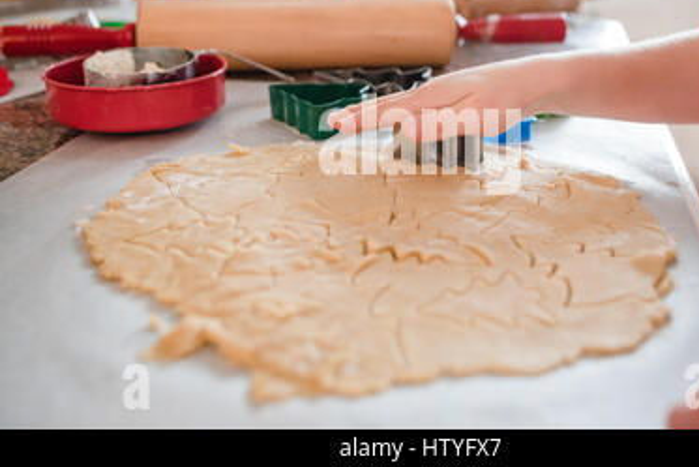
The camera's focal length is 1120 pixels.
the red bowl near [133, 98] → the green cookie cutter near [313, 105] length: 12.2 cm
greater camera distance (the wooden rolling pin near [304, 29], the red bowl): The wooden rolling pin
point [104, 261] or point [520, 79] farther away: Point [520, 79]
sensor-to-green cookie cutter near [313, 105] distance: 77.3 cm
Euclidean distance the wooden rolling pin near [304, 29] to point [540, 94]: 26.3 cm
depth at point [540, 94]: 71.0 cm
dist point [520, 79] to point [104, 261]: 27.6 cm
